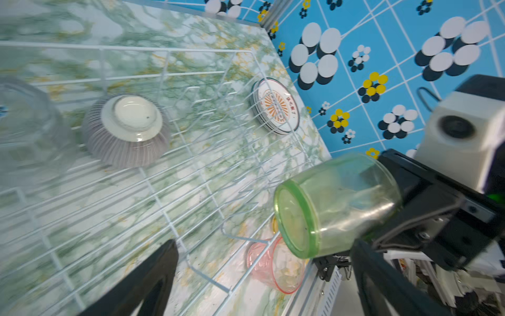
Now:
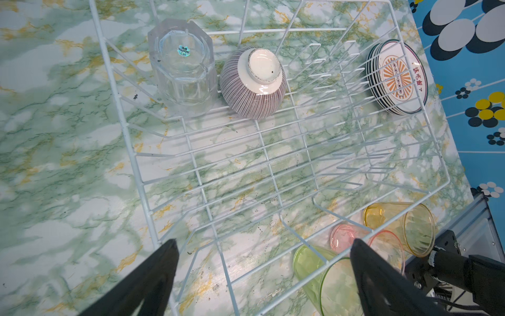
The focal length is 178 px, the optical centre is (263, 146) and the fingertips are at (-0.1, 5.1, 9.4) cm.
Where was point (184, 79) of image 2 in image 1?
[7, 145]
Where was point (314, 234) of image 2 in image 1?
[224, 266]
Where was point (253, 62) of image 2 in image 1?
[120, 110]
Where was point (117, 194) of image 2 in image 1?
out of view
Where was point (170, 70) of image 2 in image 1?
out of view
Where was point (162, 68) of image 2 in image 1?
out of view
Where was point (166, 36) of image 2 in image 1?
out of view
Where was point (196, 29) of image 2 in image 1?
[18, 82]
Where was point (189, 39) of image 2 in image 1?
[5, 96]
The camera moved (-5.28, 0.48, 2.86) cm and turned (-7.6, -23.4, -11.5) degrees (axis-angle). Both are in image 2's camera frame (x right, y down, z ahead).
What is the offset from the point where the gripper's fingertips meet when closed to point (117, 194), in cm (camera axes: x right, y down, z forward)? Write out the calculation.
Match in image 1: out of view, so can't triangulate
Depth ≈ 24.2 cm
Right of the camera ≈ -20.0 cm
Down from the camera ≈ 6.1 cm
Offset = (right, down, depth) - fingertips = (-20.0, 6.1, 24.2) - (-0.1, 5.1, 9.4) = (-19.9, 1.0, 14.8) cm
Would the fingertips close on that exact spot? no
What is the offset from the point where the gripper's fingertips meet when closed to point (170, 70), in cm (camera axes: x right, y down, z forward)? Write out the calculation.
Match in image 1: out of view, so can't triangulate
Depth ≈ 18.0 cm
Right of the camera ≈ -9.5 cm
Down from the camera ≈ -7.2 cm
Offset = (right, down, depth) - fingertips = (-9.5, -7.2, 18.0) - (-0.1, 5.1, 9.4) = (-9.4, -12.3, 8.6) cm
Would the fingertips close on that exact spot? no
